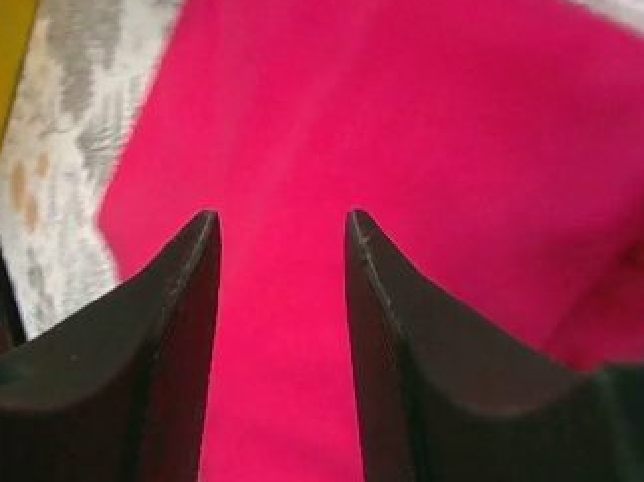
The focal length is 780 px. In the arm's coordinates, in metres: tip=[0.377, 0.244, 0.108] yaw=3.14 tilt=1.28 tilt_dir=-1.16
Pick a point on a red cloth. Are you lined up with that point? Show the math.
Red cloth: at (351, 66)
Spot straight below the gripper: (515, 238)
Gap right in the image ~ -0.055 m
Gap up in the image ~ 0.055 m
Image right, in the arm's axes = (cos(yaw), sin(yaw)) = (cos(3.14), sin(3.14)) = (-1.000, 0.002)
Image up, in the arm's axes = (-sin(yaw), cos(yaw)) = (-0.002, -1.000)
Move = gap right * image right + gap up * image up = -0.055 * (-1.000, 0.002) + 0.055 * (-0.002, -1.000) = (0.055, -0.055) m
Goal = tip + move = (0.377, 0.244) + (0.055, -0.055) = (0.432, 0.189) m
Length of the move = sqrt(0.055**2 + (-0.055)**2) = 0.078 m
Lined up (within 0.02 m)? 0.078 >= 0.02, so no
